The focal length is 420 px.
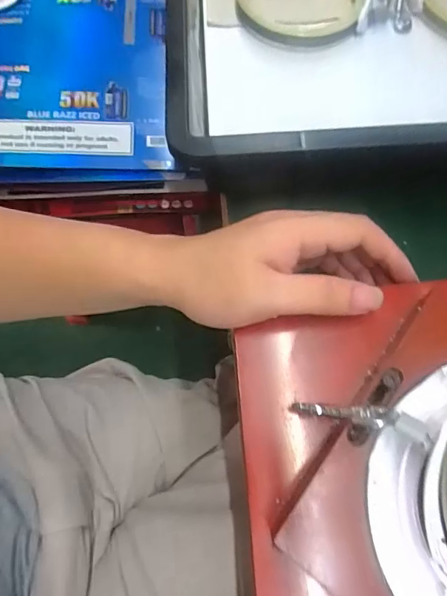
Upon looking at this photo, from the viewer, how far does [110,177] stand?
48.9 cm

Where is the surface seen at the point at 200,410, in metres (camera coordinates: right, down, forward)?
(-0.021, 0.115, 0.446)

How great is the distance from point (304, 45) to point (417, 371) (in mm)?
318

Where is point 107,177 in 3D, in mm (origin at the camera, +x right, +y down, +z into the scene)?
(-129, -137, 489)

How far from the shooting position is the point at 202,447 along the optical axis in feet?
1.45

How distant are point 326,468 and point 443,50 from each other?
400 millimetres

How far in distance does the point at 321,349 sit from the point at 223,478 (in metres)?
0.19

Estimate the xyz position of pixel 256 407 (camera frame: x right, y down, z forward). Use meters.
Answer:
(0.020, 0.063, 0.245)

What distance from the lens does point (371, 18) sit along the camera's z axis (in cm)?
37.4

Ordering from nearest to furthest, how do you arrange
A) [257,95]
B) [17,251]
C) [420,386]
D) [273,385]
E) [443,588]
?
1. [443,588]
2. [420,386]
3. [273,385]
4. [17,251]
5. [257,95]

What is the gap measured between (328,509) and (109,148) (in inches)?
16.99

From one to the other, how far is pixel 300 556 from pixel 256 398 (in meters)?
0.08

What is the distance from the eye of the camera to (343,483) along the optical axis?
200mm

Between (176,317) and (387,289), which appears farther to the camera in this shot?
(176,317)

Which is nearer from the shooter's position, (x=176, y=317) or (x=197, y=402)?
(x=197, y=402)

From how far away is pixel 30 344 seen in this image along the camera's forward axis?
111.1 centimetres

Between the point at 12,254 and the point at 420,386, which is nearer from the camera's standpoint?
the point at 420,386

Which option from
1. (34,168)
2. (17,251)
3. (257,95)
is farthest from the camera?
(34,168)

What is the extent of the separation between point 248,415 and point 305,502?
0.197 ft

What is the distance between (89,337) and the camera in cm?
112.6

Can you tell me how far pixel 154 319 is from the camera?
3.640 ft

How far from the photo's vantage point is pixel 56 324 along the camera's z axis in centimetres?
111.1

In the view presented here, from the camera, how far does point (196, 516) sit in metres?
0.36
